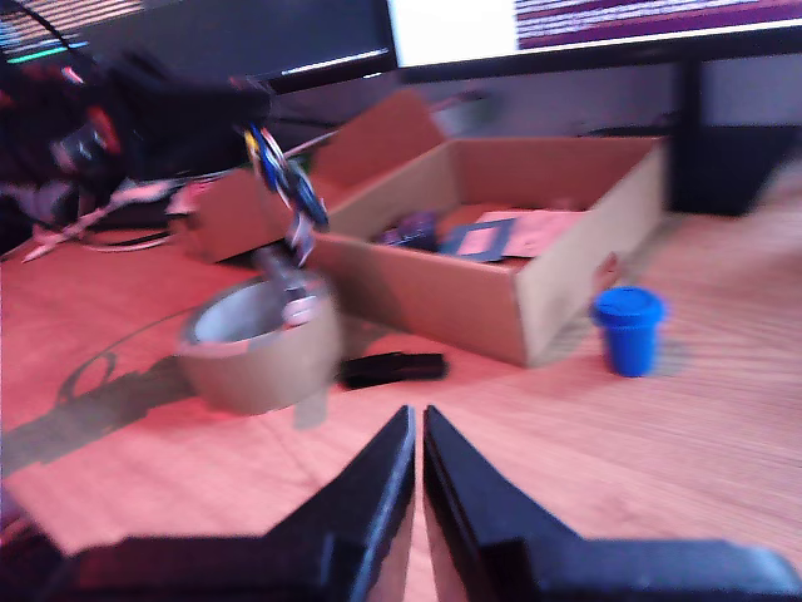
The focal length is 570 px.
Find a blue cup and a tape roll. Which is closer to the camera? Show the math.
Blue cup: pixel (630, 312), depth ≈ 29.8 cm
Tape roll: pixel (252, 363), depth ≈ 35.1 cm
Comparison: 29.8 < 35.1
Closer to the camera: blue cup
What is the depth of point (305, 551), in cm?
5.6
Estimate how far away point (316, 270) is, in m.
0.45
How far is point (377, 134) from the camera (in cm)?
61.3
